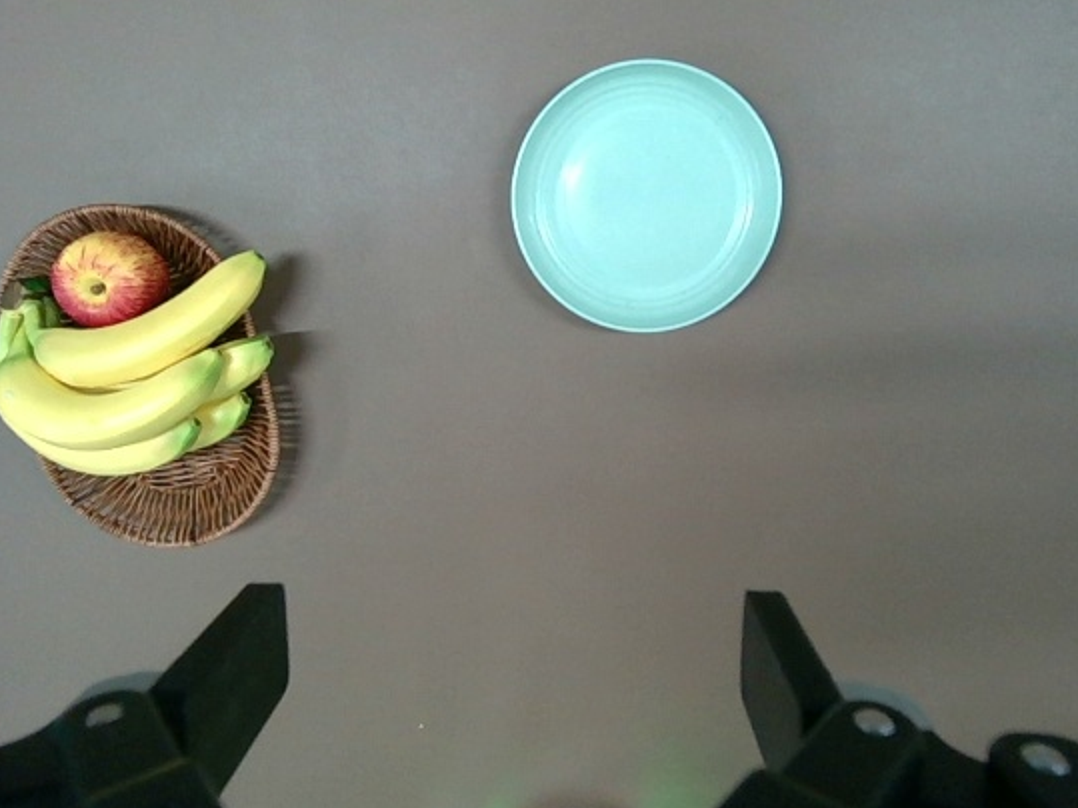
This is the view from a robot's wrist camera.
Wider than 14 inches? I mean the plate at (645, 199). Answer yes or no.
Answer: no
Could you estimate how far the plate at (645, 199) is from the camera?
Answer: approx. 23.2 inches
